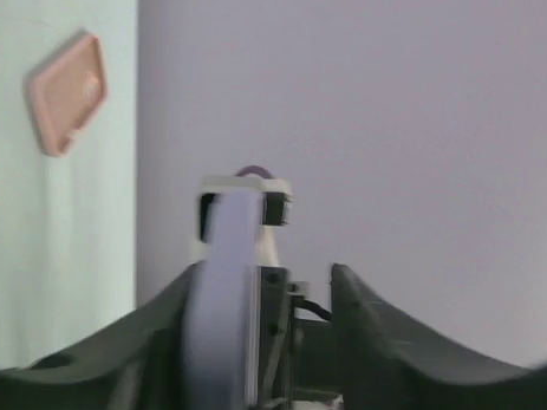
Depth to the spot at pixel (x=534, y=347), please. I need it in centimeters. 86.2
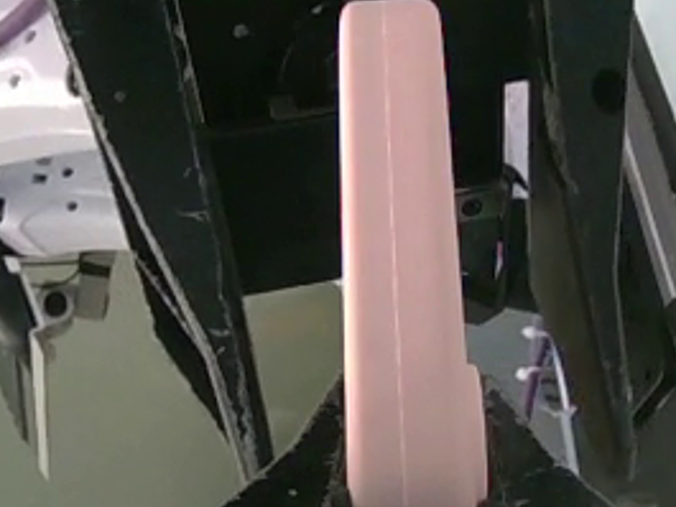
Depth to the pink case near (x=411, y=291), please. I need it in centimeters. 10.2
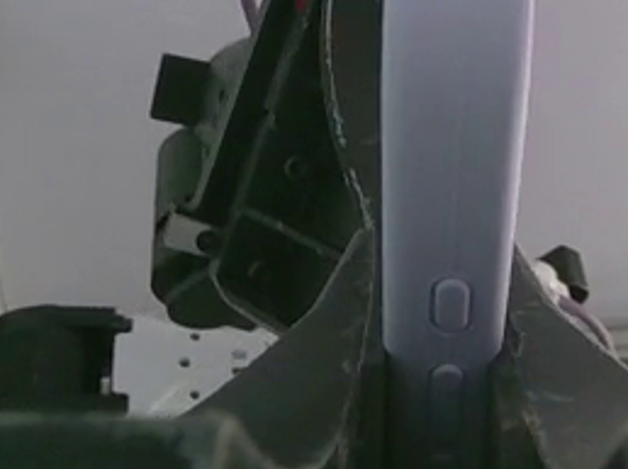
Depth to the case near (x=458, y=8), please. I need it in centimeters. 7.7
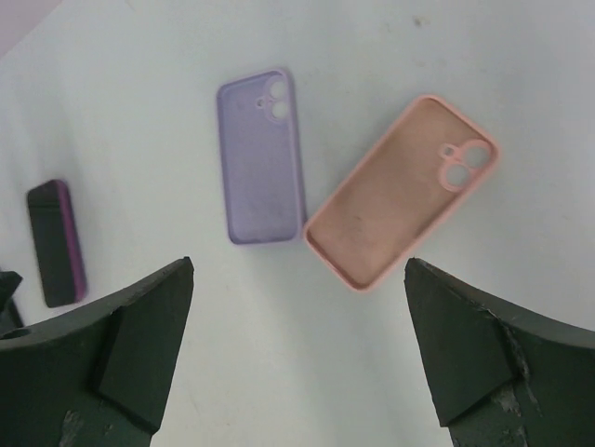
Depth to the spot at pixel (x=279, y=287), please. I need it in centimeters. 32.7
